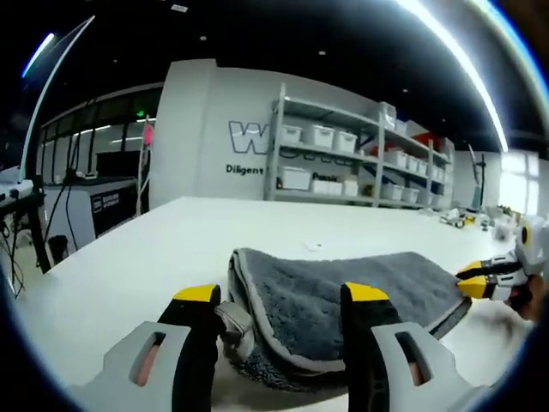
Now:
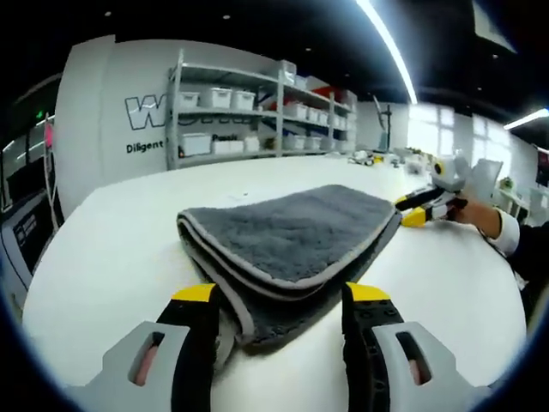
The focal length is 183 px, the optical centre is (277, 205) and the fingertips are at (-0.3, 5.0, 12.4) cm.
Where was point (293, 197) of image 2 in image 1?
[361, 262]
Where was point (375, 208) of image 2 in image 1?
[442, 291]
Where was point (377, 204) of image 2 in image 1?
[446, 286]
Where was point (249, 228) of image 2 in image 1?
[290, 284]
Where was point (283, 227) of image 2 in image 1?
[324, 297]
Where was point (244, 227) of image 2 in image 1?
[286, 282]
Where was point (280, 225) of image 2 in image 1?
[323, 293]
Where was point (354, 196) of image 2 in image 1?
[427, 271]
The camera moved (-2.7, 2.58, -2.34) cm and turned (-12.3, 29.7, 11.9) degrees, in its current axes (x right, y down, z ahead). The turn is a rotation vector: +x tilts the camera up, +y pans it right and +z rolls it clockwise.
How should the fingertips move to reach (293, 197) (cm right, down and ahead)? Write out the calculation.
Same point in image 1: (361, 262)
Lens distortion: too large to triangulate
Depth by eye ~ 30.3 cm
Right of the camera = (x - centre x) * depth / focal length = (293 - 277) * 30.3 / 183 = 2.6 cm
Down from the camera = (y - centre y) * depth / focal length = (197 - 205) * 30.3 / 183 = -1.3 cm
From the fingertips = (right, down, depth) - fingertips = (2.6, -1.3, 30.3) - (-0.3, 5.0, 12.4) = (2.9, -6.3, 17.9) cm
Between the fingers? no
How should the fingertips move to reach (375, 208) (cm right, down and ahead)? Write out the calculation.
Same point in image 1: (442, 291)
Lens distortion: too large to triangulate
Depth by eye ~ 27.8 cm
Right of the camera ~ 16.5 cm
Down from the camera ~ 0.5 cm
From the fingertips = (right, down, depth) - fingertips = (16.5, 0.5, 27.8) - (-0.3, 5.0, 12.4) = (16.8, -4.5, 15.4) cm
Between the fingers? no
